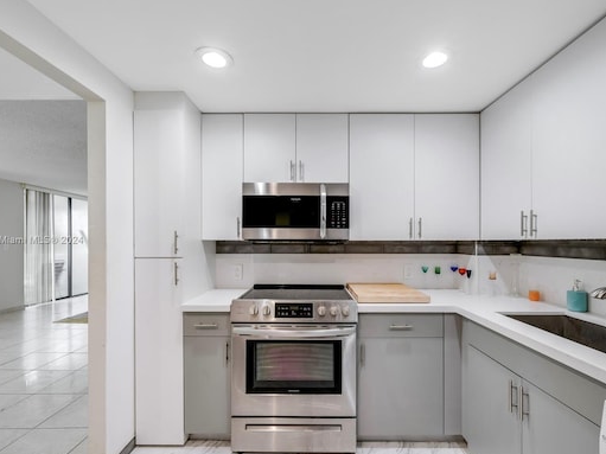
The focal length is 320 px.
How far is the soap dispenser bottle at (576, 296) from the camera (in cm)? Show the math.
Edge pixels: (577, 279), (577, 312)
Real span ≈ 18.8 cm
Apparent span = 312 - 279 = 33 px
Distance from the camera = focal length · real span / apparent span = 320 · 18.8 / 33 = 182.3 cm
